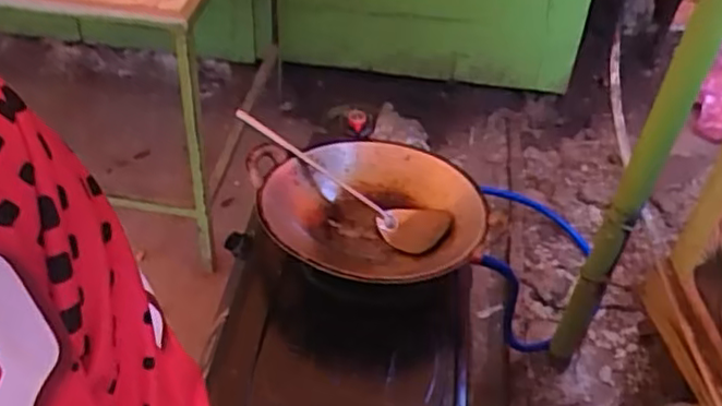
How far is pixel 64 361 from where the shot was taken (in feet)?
0.790

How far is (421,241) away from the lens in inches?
41.93

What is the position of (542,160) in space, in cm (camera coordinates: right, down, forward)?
(51.3, -11.9, 206.3)

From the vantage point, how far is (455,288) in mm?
986

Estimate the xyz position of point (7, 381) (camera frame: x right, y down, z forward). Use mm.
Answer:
(-110, 55, 227)

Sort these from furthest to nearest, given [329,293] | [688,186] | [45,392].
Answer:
[688,186] > [329,293] > [45,392]

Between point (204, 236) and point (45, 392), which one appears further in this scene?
point (204, 236)

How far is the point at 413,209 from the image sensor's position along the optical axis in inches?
42.98

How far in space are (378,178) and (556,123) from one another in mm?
1230

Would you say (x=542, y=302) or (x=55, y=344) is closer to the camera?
(x=55, y=344)

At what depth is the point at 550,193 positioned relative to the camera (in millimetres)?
2048

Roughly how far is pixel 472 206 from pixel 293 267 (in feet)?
0.912

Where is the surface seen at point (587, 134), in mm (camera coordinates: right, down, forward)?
(661, -199, 2133)

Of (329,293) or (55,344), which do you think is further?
(329,293)

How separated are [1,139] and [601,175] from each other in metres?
2.012

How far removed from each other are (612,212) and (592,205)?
706 millimetres

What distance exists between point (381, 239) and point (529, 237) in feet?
3.041

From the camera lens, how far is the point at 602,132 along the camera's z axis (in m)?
2.120

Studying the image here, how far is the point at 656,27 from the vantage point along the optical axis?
7.375 feet

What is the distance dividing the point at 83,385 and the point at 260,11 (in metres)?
1.739

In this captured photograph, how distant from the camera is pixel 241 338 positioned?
1012 mm

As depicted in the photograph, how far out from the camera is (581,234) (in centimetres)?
197.3

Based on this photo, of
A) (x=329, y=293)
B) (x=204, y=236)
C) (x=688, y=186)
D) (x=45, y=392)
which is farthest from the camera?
(x=688, y=186)
